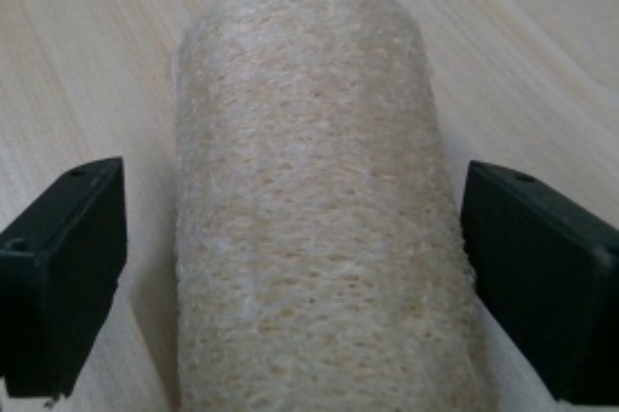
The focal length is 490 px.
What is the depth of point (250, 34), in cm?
7.8
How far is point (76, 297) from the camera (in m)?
0.070
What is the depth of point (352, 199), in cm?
6.6
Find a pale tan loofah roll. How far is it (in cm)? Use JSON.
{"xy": [306, 161], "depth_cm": 6.8}
